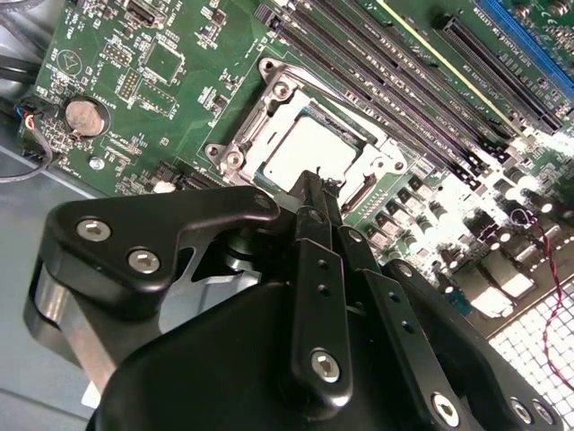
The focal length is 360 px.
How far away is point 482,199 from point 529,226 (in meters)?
0.035

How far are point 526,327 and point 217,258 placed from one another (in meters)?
0.208

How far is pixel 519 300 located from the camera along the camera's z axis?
0.223 meters

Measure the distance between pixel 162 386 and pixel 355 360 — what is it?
0.041 metres

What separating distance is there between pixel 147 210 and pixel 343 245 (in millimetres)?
62

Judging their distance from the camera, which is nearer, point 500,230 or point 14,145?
point 14,145

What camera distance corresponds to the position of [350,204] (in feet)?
0.707

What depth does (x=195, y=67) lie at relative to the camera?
18.3 cm

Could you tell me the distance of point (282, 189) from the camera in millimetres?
211

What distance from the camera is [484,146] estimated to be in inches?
7.80

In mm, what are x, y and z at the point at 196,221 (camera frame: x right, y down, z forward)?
(-23, 2, 91)

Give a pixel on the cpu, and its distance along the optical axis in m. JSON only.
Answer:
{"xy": [309, 149], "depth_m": 0.196}

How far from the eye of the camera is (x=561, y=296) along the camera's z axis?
19.2 centimetres

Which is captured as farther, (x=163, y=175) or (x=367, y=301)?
(x=163, y=175)

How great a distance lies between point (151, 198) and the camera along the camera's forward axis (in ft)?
0.297

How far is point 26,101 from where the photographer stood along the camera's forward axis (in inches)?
6.99

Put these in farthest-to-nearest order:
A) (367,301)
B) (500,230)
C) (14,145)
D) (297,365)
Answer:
1. (500,230)
2. (14,145)
3. (367,301)
4. (297,365)

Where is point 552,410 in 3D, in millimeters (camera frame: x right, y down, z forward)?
(61, 45, 81)
